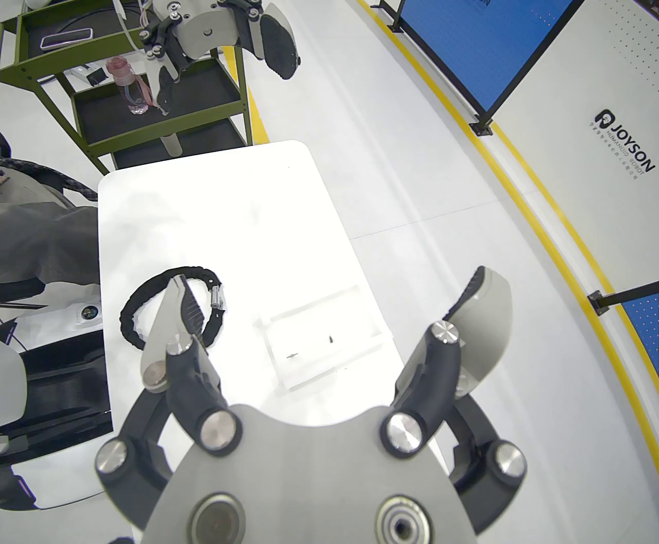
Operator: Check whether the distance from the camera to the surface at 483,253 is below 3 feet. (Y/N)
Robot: N
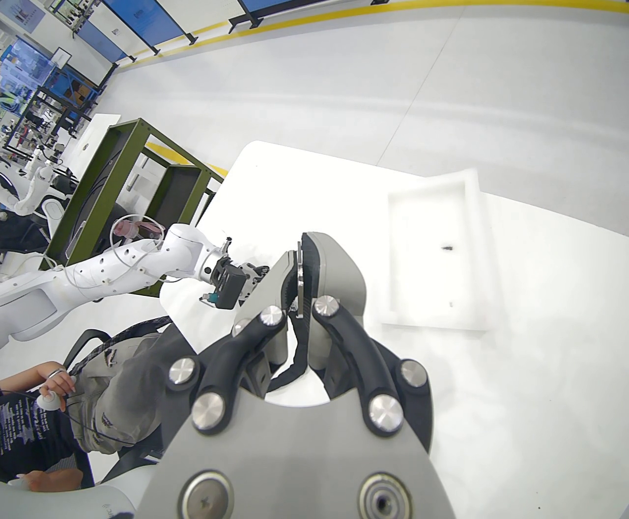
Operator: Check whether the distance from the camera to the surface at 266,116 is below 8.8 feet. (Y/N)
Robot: Y
